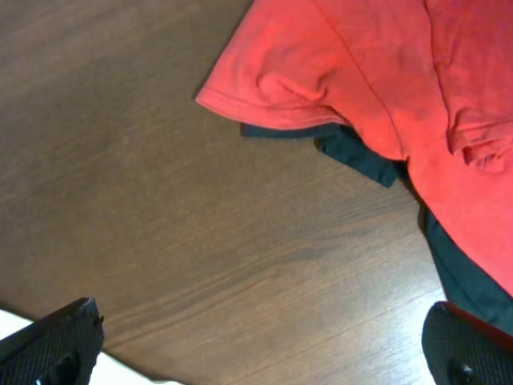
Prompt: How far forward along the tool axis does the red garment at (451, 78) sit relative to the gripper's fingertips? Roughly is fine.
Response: About 27 cm, forward only.

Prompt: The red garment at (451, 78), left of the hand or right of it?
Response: For the red garment at (451, 78), it's right.

